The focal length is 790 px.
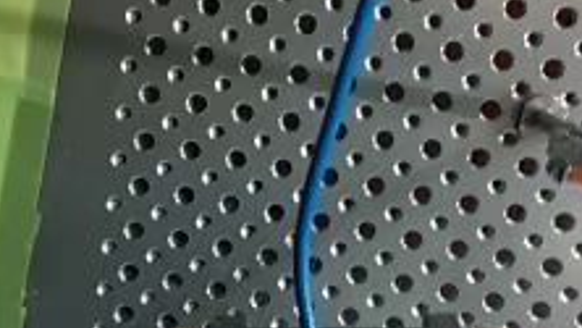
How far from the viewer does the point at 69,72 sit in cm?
34.2

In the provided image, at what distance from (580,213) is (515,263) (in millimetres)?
34

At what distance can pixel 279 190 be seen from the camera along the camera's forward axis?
33.7cm

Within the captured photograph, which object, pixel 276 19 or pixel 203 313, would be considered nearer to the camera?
pixel 276 19

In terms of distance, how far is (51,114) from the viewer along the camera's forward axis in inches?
13.61

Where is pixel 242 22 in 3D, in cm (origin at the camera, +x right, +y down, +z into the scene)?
(-1.9, -5.7, 32.9)

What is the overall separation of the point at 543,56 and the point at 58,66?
19.9 cm

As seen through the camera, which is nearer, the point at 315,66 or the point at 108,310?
the point at 315,66

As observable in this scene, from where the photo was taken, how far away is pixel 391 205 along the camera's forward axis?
33.2 cm

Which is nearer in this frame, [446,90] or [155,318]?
[446,90]

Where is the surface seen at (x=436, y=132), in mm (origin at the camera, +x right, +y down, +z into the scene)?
(60, -13, 325)

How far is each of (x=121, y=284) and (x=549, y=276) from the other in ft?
0.61

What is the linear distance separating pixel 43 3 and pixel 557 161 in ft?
0.75

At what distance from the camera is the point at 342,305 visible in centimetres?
34.1

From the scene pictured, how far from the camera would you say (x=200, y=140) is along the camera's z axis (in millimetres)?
338

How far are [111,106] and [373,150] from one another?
11.2 cm

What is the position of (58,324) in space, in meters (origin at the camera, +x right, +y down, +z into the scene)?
(-0.106, 0.073, 0.360)

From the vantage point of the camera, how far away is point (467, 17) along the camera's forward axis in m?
0.32

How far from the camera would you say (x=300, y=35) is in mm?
327

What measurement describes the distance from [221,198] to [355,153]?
6.1 centimetres

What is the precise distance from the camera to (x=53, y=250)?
0.35 meters
